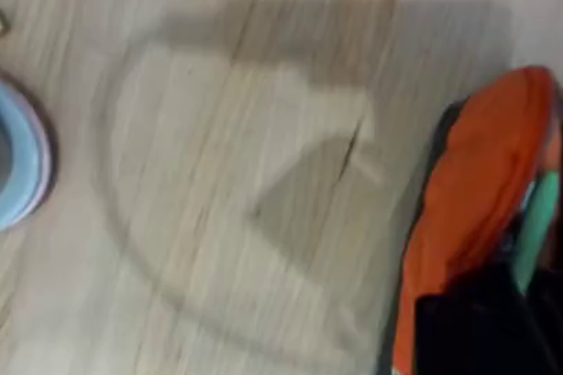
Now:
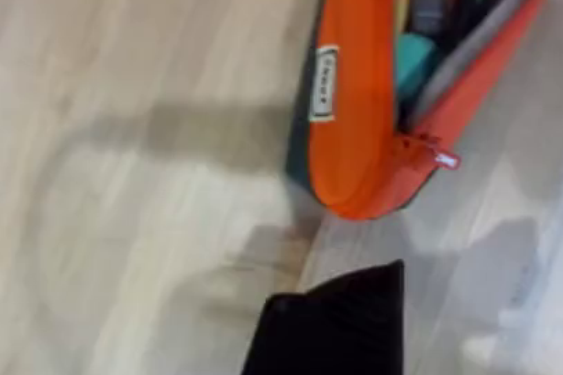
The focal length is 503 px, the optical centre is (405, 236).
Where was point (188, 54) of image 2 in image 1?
[266, 347]
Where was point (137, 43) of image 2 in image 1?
[218, 343]
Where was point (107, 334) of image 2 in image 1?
out of view
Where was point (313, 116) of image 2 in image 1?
out of view
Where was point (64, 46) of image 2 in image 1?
[153, 353]
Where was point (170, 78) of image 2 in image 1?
[251, 370]
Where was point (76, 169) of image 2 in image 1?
out of view
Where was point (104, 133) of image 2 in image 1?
out of view
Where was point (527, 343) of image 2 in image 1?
out of view
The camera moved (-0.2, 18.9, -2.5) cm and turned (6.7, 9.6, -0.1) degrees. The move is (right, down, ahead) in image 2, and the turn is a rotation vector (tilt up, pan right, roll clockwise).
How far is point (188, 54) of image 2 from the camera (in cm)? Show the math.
Match in image 1: (266, 347)
Lens distortion: small
With the camera's turn undone = (266, 347) rotated by (-6.7, -9.6, 0.1) degrees = (163, 420)
Disparity in y = 420 - 54 = 366 px
Pixels from centre = 420 - 236 = 184 px
Depth = (focal length * move down - pixels from centre * move ahead) / disparity = (503 * 18.9 - 184 * (-2.5)) / 366 = (9506.7 - (-460)) / 366 = 9966.7 / 366 = 27.2 cm
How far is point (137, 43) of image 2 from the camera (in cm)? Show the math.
Match in image 1: (218, 343)
Lens distortion: small
With the camera's turn undone = (218, 343) rotated by (-6.7, -9.6, 0.1) degrees = (106, 418)
Disparity in y = 418 - 43 = 375 px
Pixels from centre = 418 - 236 = 182 px
Depth = (focal length * move down - pixels from centre * move ahead) / disparity = (503 * 18.9 - 182 * (-2.5)) / 375 = (9506.7 - (-455)) / 375 = 9961.7 / 375 = 26.6 cm
